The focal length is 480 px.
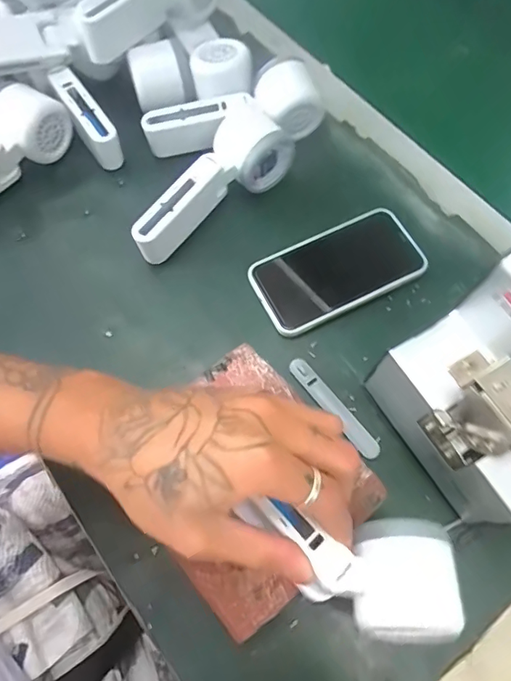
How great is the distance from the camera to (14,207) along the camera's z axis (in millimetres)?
439

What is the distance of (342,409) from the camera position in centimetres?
37.1

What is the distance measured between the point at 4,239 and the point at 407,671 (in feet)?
1.51

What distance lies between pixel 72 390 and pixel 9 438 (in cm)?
4.2

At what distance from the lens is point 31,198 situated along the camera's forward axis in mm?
441

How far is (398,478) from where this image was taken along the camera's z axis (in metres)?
0.35

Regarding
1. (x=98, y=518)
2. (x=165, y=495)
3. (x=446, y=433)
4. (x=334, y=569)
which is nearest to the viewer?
(x=165, y=495)

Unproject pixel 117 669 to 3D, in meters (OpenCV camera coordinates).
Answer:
(-0.126, 0.300, 0.435)

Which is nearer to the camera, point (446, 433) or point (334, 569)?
point (334, 569)

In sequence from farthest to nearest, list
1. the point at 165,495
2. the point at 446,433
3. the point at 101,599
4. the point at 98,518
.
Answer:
the point at 101,599 > the point at 98,518 > the point at 446,433 > the point at 165,495

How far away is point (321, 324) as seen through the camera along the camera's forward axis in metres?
0.39

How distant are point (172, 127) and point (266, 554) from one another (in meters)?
0.37

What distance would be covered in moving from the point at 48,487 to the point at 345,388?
32.7cm

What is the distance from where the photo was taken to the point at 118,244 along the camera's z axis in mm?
430

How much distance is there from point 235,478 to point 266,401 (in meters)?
0.04

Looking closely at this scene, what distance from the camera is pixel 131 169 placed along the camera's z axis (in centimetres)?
46.0

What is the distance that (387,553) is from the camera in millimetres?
266

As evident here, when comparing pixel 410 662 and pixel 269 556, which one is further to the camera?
pixel 410 662

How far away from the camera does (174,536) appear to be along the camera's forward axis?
0.757 feet

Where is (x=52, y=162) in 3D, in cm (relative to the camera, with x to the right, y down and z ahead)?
(-19.3, -16.9, 45.3)

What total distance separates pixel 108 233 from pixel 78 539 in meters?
0.31

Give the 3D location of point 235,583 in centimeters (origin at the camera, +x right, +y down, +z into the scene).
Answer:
(-1.2, 14.8, 28.9)

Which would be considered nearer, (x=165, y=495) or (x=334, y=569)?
(x=165, y=495)
